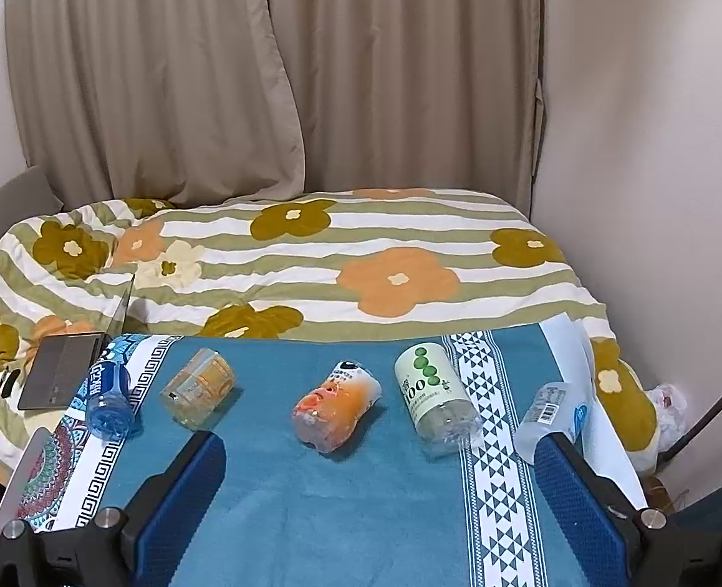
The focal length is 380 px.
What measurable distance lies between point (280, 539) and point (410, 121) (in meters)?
1.42

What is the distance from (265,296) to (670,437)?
995mm

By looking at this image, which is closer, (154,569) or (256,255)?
(154,569)

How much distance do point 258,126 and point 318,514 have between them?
4.342 feet

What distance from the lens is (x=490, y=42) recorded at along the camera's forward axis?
115.5 centimetres

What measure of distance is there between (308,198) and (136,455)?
1096 mm

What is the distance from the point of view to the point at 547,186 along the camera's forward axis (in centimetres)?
126.5

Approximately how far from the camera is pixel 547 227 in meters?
1.29

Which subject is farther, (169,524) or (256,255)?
(256,255)

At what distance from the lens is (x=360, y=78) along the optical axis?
1.26 metres

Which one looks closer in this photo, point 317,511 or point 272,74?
point 317,511

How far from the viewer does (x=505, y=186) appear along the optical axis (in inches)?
57.66

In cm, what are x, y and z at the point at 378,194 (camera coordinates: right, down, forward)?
(6.1, -35.4, 133.6)

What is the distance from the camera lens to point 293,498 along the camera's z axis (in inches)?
12.72

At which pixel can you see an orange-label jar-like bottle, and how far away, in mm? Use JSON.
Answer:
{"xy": [199, 387], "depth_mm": 380}

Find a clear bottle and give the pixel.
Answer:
(550, 413)

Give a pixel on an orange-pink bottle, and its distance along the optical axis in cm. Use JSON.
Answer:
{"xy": [335, 406], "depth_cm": 34.9}

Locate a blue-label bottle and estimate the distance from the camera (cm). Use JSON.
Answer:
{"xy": [108, 396], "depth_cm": 36.1}

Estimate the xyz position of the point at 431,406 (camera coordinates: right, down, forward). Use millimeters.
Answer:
(65, 104, 339)

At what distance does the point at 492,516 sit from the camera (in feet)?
0.96

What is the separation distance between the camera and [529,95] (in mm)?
1194
